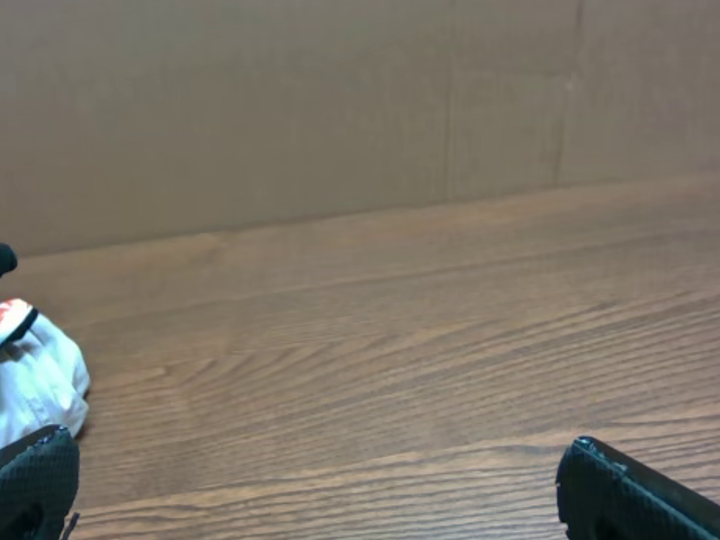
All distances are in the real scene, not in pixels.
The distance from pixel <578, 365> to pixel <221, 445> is 9.9 in.
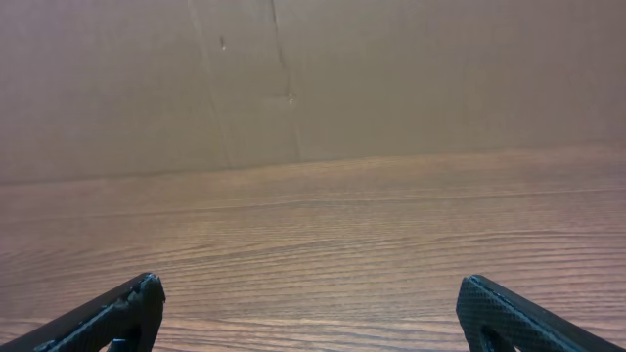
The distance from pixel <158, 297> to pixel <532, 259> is 14.8 in.
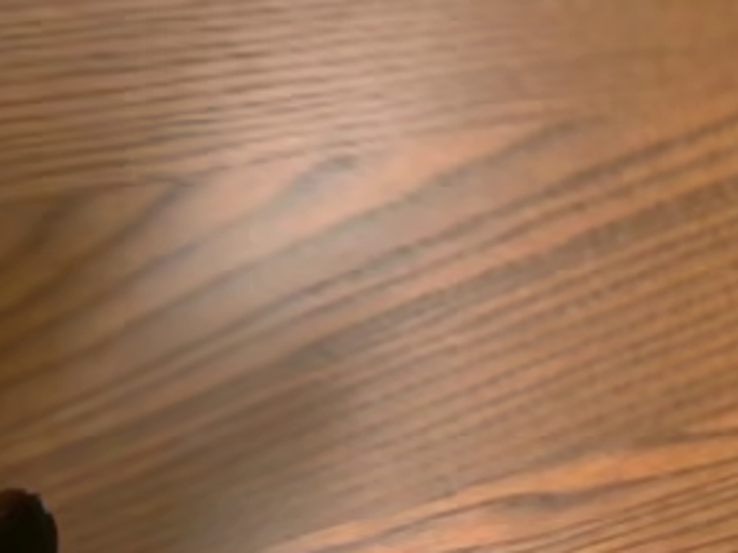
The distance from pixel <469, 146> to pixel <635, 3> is 3.3 in.
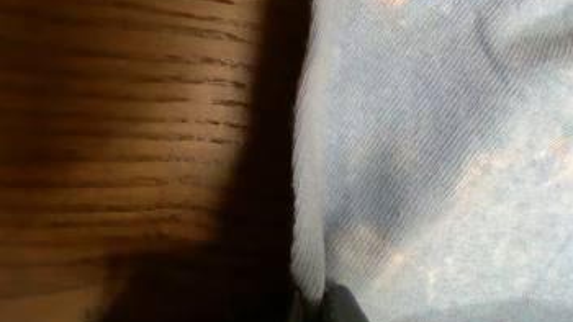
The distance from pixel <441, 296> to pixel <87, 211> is 3.1 in.
